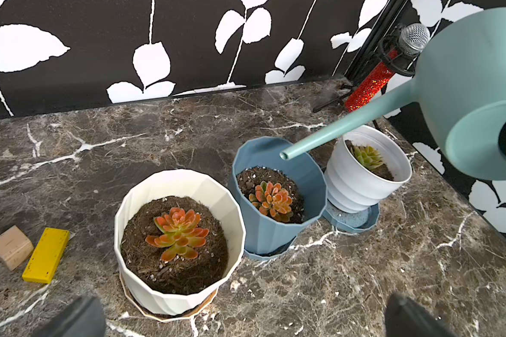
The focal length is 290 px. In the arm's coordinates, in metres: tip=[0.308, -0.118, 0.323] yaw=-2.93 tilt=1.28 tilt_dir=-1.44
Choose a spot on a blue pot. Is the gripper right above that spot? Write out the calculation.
Blue pot: pixel (308, 171)
Going straight down, the gripper lands: below the image
Error right in the image ≈ 0.154 m
Error up in the image ≈ 0.253 m
Image right, in the arm's axes = (cos(yaw), sin(yaw)) = (cos(-2.93), sin(-2.93)) = (-0.978, -0.210)
Image up, in the arm's axes = (-sin(yaw), cos(yaw)) = (0.210, -0.978)
Move = error right × image right + error up × image up = 0.154 × (-0.978, -0.210) + 0.253 × (0.210, -0.978) = (-0.097, -0.280) m
Goal = tip + move = (0.308, -0.118) + (-0.097, -0.280) = (0.211, -0.398) m
Distance to move = √((-0.097)² + (-0.280)²) = 0.296 m
Lined up (within 0.02 m)? 0.296 ≥ 0.02, so no
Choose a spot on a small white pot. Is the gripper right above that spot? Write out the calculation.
Small white pot: pixel (361, 185)
Going straight down, the gripper lands: below the image
Error right in the image ≈ 0.258 m
Error up in the image ≈ 0.264 m
Image right, in the arm's axes = (cos(yaw), sin(yaw)) = (cos(-2.93), sin(-2.93)) = (-0.978, -0.210)
Image up, in the arm's axes = (-sin(yaw), cos(yaw)) = (0.210, -0.978)
Move = error right × image right + error up × image up = 0.258 × (-0.978, -0.210) + 0.264 × (0.210, -0.978) = (-0.197, -0.312) m
Goal = tip + move = (0.308, -0.118) + (-0.197, -0.312) = (0.111, -0.430) m
Distance to move = √((-0.197)² + (-0.312)²) = 0.369 m
Lined up (within 0.02 m)? 0.369 ≥ 0.02, so no
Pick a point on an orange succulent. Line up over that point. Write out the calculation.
Orange succulent: pixel (271, 199)
Going straight down, the gripper lands: below the image
Error right in the image ≈ 0.094 m
Error up in the image ≈ 0.202 m
Image right, in the arm's axes = (cos(yaw), sin(yaw)) = (cos(-2.93), sin(-2.93)) = (-0.978, -0.210)
Image up, in the arm's axes = (-sin(yaw), cos(yaw)) = (0.210, -0.978)
Move = error right × image right + error up × image up = 0.094 × (-0.978, -0.210) + 0.202 × (0.210, -0.978) = (-0.050, -0.217) m
Goal = tip + move = (0.308, -0.118) + (-0.050, -0.217) = (0.258, -0.335) m
Distance to move = √((-0.050)² + (-0.217)²) = 0.223 m
Already lined up (within 0.02 m)? 0.223 ≥ 0.02, so no
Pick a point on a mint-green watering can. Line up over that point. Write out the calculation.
Mint-green watering can: pixel (486, 73)
Going straight down, the gripper lands: below the image
Error right in the image ≈ 0.220 m
Error up in the image ≈ 0.194 m
Image right, in the arm's axes = (cos(yaw), sin(yaw)) = (cos(-2.93), sin(-2.93)) = (-0.978, -0.210)
Image up, in the arm's axes = (-sin(yaw), cos(yaw)) = (0.210, -0.978)
Move = error right × image right + error up × image up = 0.220 × (-0.978, -0.210) + 0.194 × (0.210, -0.978) = (-0.174, -0.236) m
Goal = tip + move = (0.308, -0.118) + (-0.174, -0.236) = (0.134, -0.354) m
Distance to move = √((-0.174)² + (-0.236)²) = 0.293 m
Already lined up (within 0.02 m)? 0.293 ≥ 0.02, so no
